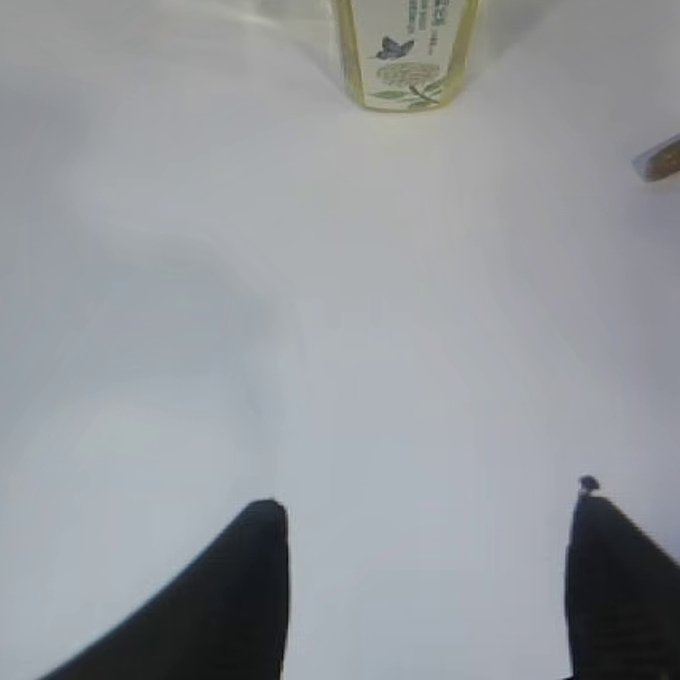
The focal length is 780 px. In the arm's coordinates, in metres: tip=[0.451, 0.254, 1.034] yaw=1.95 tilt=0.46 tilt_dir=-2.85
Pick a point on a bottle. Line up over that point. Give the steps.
Bottle: at (405, 40)
Where the gripper would land: (398, 461)
Error right in the image ≈ 0.000 m
Error up in the image ≈ 0.175 m
Image right, in the arm's axes = (cos(yaw), sin(yaw)) = (cos(1.95), sin(1.95)) = (-0.370, 0.929)
Image up, in the arm's axes = (-sin(yaw), cos(yaw)) = (-0.929, -0.370)
Move = error right × image right + error up × image up = 0.000 × (-0.370, 0.929) + 0.175 × (-0.929, -0.370) = (-0.163, -0.065) m
New position = tip + move = (0.451, 0.254) + (-0.163, -0.065) = (0.288, 0.189) m
Distance to move = √((-0.163)² + (-0.065)²) = 0.175 m
Lined up to begin with (within 0.02 m)? 0.175 ≥ 0.02, so no
